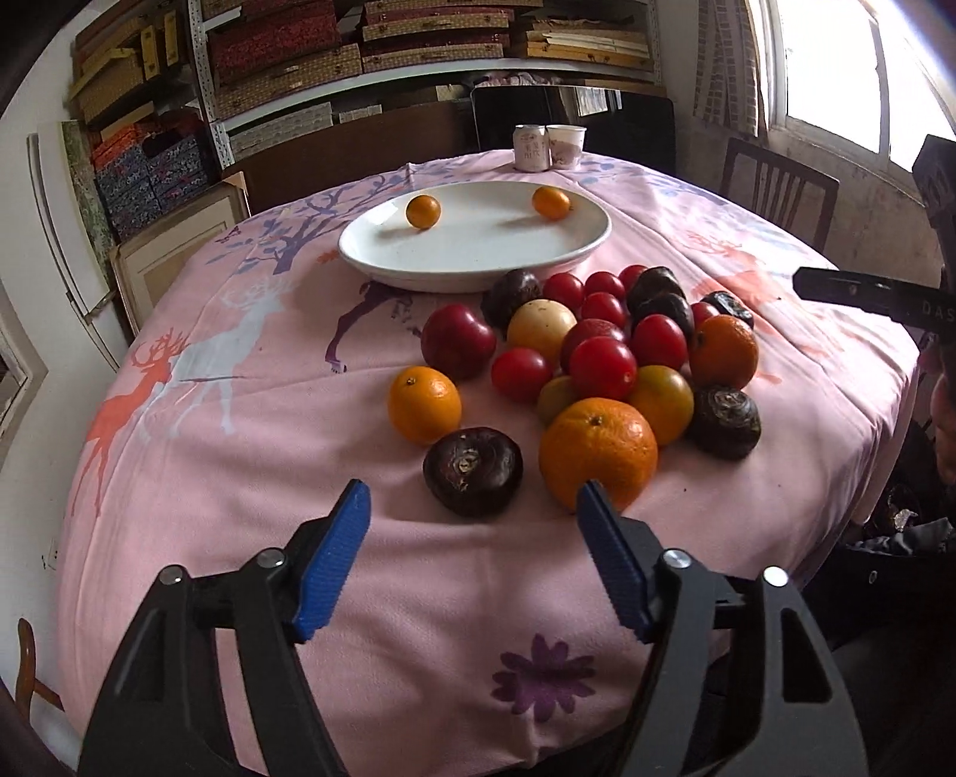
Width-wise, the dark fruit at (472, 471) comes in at 40 mm.
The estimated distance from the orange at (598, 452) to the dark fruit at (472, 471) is 50 mm.
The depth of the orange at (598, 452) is 121 mm.
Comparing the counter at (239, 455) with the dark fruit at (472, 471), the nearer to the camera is the dark fruit.
